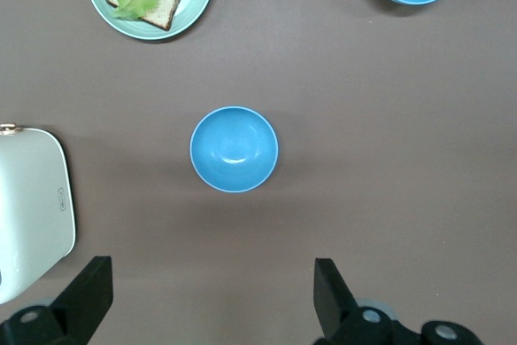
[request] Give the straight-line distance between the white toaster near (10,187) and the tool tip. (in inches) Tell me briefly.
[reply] 15.4 in.
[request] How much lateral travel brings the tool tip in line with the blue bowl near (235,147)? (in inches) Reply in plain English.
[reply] 0.3 in to the right to line up with the blue bowl near (235,147).
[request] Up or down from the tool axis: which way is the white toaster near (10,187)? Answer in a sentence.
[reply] For pointing at the white toaster near (10,187), the required vertical shift in the end effector's frame is down.
